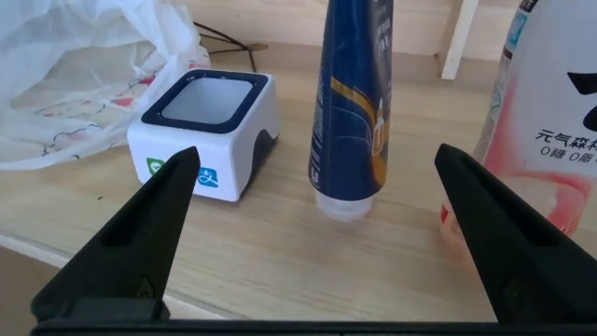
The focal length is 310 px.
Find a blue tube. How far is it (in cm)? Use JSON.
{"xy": [354, 103], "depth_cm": 16.2}
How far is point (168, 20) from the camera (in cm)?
41.4
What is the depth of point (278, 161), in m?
0.289
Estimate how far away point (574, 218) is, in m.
0.152
